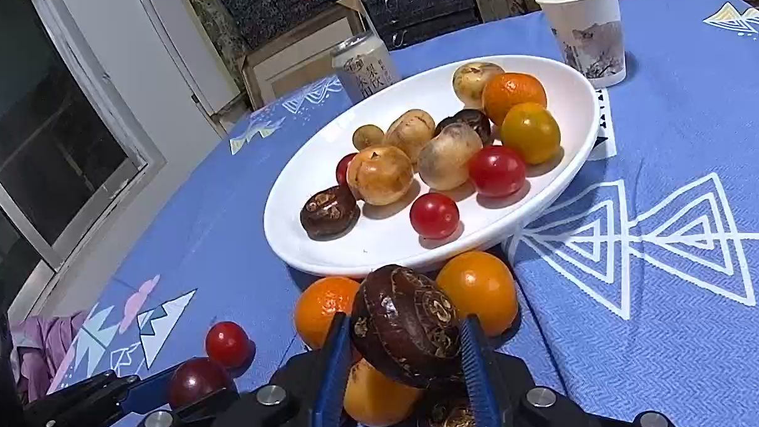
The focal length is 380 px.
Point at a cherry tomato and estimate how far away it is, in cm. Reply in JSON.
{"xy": [435, 216], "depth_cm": 20.6}
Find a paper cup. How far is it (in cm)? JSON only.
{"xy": [580, 11], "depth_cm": 23.5}
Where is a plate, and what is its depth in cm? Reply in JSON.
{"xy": [382, 236], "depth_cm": 24.5}
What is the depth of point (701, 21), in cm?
28.5
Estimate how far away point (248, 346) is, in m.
0.231
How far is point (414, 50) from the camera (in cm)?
53.6
